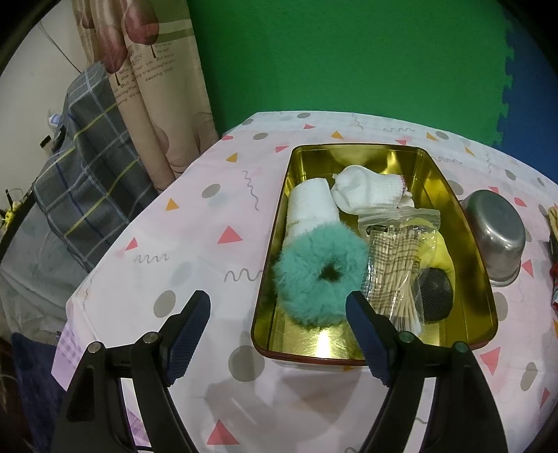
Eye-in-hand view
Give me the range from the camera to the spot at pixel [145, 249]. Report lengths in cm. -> 26.0 cm or so.
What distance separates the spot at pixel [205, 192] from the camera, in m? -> It's roughly 0.312 m from the lens.
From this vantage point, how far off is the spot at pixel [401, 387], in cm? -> Roughly 4.6 cm from the viewpoint.
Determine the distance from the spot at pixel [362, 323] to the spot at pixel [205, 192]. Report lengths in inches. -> It comes to 11.5 in.
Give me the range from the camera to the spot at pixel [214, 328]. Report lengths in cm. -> The depth is 17.6 cm.
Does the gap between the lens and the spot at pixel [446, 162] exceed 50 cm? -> Nope
